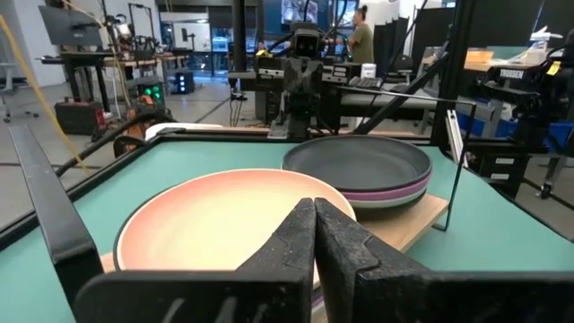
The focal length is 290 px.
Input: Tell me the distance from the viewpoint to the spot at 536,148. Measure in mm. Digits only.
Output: 732
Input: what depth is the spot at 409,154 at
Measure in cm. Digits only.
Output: 40.9
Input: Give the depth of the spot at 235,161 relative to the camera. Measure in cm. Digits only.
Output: 62.0
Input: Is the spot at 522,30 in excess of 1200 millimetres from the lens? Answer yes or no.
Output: yes
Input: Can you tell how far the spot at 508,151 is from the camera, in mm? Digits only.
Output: 725
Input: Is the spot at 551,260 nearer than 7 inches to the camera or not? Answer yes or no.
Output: no
